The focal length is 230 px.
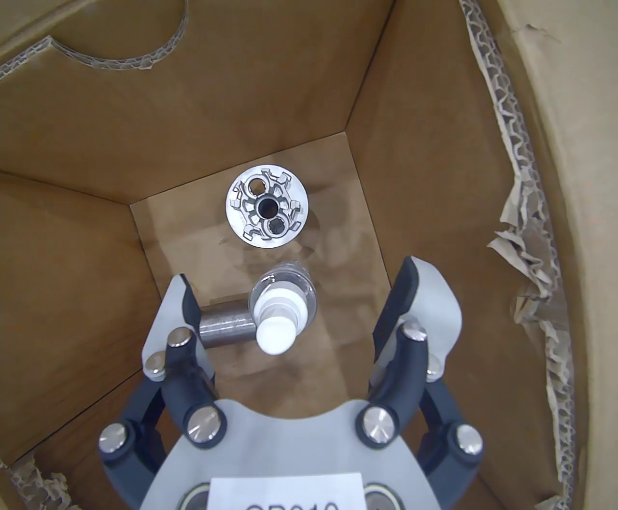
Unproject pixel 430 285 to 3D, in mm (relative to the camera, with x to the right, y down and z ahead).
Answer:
(47, 10, 84)

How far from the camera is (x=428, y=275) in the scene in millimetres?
87

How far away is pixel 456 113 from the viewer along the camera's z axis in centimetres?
8.3

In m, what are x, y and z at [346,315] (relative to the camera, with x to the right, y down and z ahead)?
(0.043, 0.055, 0.222)

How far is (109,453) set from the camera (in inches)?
2.41

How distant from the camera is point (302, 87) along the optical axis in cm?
13.6

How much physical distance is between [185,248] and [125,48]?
0.532ft

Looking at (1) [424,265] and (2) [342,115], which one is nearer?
(1) [424,265]

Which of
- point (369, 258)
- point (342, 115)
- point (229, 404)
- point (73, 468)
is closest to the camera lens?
point (229, 404)

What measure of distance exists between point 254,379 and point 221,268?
0.366 feet

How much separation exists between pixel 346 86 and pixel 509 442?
220 mm

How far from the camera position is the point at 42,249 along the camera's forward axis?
13.0 centimetres

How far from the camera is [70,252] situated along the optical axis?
148mm

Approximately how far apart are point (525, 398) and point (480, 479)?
10.7cm

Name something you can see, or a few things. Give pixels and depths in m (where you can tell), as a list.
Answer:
- round metal disc (265, 212): 0.164 m
- clear bottle (283, 309)
- small metal cylinder (226, 328): 0.187 m

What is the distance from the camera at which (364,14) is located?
0.315 feet

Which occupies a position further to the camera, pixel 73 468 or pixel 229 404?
pixel 73 468

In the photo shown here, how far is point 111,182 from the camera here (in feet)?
0.565
